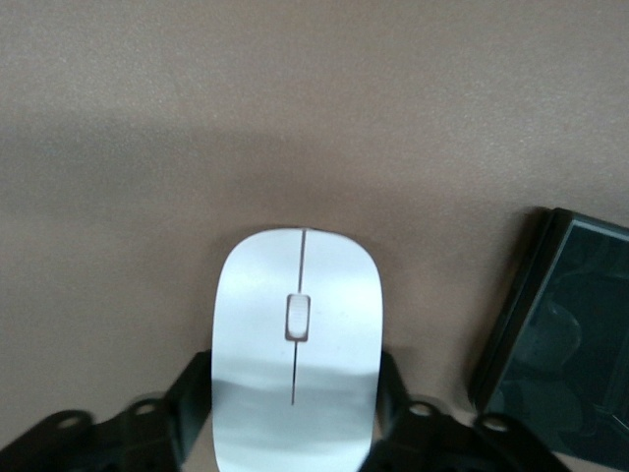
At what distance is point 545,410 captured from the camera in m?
0.136

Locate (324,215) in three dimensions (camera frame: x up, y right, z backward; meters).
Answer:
(0.009, 0.003, -0.138)

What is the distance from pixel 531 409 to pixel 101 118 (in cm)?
18.5

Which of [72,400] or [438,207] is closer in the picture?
[438,207]

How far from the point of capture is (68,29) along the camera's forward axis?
0.416 feet

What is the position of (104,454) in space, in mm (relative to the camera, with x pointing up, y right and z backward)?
(-59, -59, -105)

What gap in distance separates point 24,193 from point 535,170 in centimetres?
18.4

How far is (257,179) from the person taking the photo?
13.5 cm

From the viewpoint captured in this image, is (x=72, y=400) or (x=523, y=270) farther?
(x=72, y=400)

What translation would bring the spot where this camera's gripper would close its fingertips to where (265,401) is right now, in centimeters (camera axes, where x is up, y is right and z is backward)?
(0.6, -0.8, 3.2)

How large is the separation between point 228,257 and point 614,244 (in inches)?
4.98

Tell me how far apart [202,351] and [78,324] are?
51 millimetres

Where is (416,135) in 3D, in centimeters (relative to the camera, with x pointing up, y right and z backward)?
(3.6, 3.4, -13.1)

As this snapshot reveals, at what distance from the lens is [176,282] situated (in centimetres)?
14.5

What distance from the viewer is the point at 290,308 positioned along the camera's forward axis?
5.10 inches

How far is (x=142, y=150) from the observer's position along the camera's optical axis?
13.5 cm

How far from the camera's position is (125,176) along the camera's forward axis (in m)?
0.137

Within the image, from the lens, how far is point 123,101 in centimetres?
13.1

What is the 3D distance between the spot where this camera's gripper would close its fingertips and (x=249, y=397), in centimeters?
3.5

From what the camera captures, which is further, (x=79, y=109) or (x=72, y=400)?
(x=72, y=400)

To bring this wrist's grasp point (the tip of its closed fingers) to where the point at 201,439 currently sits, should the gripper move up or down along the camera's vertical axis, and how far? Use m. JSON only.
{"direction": "down", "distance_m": 0.021}

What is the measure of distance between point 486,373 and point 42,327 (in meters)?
0.174

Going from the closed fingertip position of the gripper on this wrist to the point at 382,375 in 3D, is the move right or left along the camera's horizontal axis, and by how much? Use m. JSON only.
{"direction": "right", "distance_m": 0.034}

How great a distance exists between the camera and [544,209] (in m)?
0.135

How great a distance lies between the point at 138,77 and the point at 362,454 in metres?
0.153
